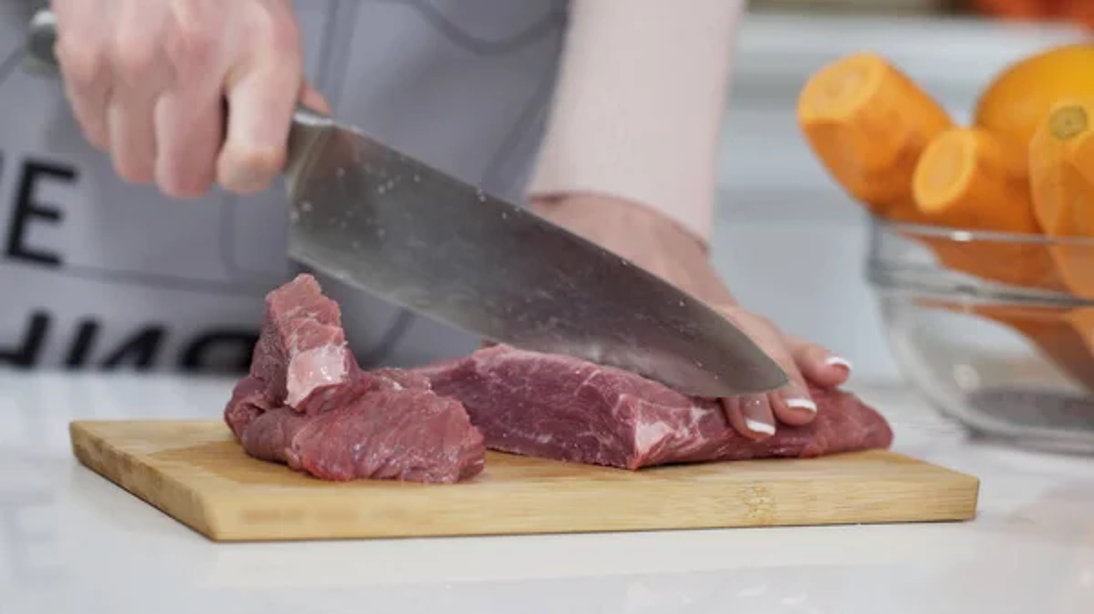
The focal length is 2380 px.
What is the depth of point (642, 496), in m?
0.852
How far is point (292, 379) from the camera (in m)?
0.866
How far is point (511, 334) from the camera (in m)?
0.977
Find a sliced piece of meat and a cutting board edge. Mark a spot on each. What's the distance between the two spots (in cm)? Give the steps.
Sliced piece of meat: at (629, 416), depth ≈ 89.1 cm
Cutting board edge: at (237, 529), depth ≈ 81.0 cm
Offset across the image ≈ 14.0 cm
Depth offset = 89.1 - 81.0 = 8.1 cm
Total distance = √(offset across the image² + depth offset²) = √(14.0² + 8.1²) = 16.2 cm
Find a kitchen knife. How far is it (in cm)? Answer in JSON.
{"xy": [487, 261], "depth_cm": 97.6}
